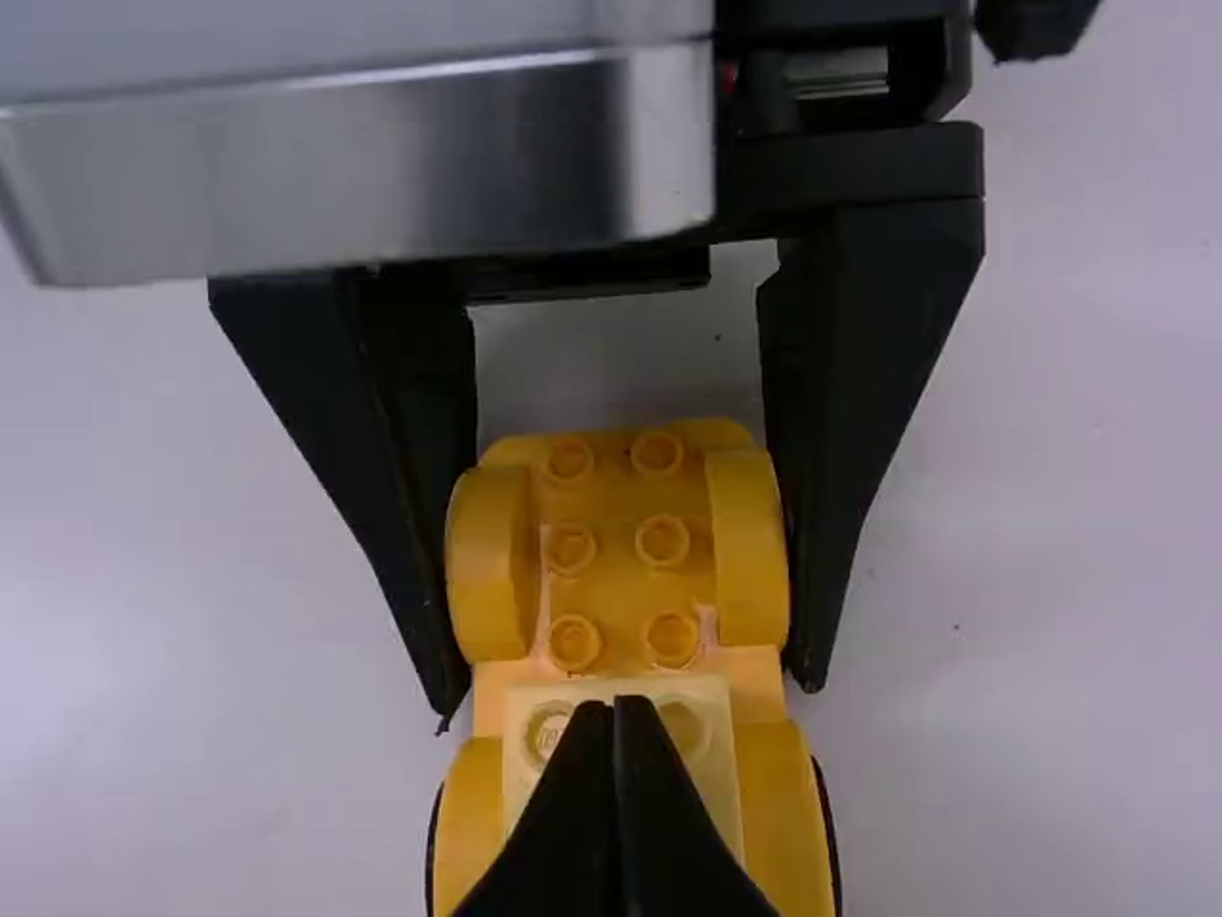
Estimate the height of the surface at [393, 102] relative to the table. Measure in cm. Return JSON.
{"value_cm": 10.8}

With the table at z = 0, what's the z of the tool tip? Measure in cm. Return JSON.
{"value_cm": 4.3}

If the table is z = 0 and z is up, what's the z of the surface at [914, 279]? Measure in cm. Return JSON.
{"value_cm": 6.5}

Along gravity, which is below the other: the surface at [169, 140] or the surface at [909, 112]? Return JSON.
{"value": "surface at [909, 112]"}

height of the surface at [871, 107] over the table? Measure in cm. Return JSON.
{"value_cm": 7.4}

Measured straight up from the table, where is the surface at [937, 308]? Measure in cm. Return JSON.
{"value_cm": 6.2}

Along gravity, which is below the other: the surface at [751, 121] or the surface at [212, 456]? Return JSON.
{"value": "surface at [212, 456]"}

